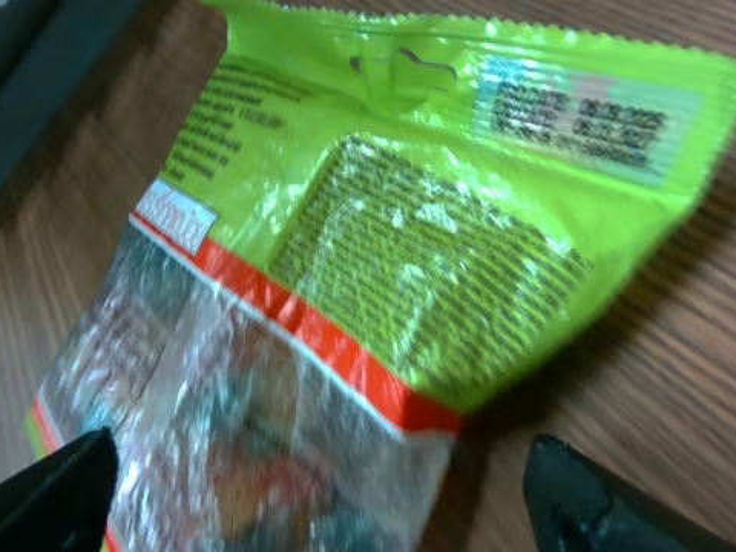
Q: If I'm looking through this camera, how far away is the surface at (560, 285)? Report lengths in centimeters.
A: 9.3
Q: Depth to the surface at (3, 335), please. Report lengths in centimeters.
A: 20.5
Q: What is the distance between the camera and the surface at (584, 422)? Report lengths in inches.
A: 4.2
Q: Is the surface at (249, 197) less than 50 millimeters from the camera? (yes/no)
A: No.
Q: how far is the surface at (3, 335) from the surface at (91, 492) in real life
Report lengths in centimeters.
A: 16.9
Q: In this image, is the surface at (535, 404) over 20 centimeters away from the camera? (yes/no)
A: No.
